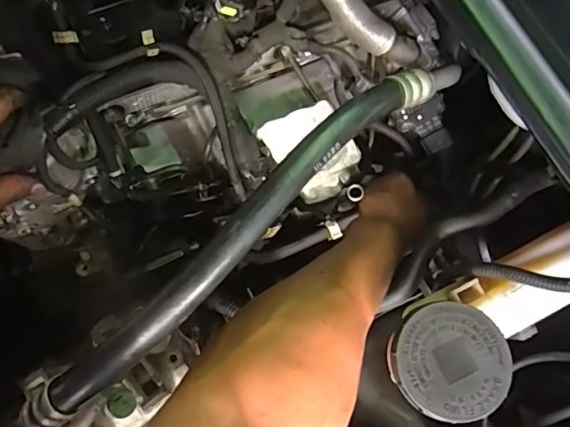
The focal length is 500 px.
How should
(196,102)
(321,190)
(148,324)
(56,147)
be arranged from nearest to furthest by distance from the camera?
1. (148,324)
2. (56,147)
3. (321,190)
4. (196,102)

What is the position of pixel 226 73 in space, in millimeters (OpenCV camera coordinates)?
(-56, -135, 478)

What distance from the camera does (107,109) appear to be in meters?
0.522

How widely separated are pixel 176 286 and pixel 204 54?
0.270m

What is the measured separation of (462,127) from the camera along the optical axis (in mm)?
685

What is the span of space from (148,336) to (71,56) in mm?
293

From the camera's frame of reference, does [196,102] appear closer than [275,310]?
No

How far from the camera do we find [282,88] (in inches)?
23.17

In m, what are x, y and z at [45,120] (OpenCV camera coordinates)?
(-0.203, -0.079, 0.418)

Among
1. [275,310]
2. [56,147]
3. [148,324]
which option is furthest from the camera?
[56,147]

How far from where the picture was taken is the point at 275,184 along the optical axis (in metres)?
0.298

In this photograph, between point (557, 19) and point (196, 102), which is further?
point (196, 102)

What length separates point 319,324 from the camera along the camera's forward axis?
0.348 meters

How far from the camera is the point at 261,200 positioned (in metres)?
0.293

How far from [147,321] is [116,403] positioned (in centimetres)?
8.8

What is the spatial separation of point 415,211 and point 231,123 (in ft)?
0.618

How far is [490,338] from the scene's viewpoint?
300mm

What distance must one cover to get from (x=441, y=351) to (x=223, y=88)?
0.306 meters

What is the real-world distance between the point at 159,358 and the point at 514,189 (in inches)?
12.58

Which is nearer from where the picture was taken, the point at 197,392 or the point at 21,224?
the point at 197,392

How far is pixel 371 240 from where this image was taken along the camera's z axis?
43.1 centimetres

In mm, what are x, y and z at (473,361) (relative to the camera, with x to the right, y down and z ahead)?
(110, 86, 298)

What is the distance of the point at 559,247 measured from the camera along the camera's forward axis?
15.25 inches
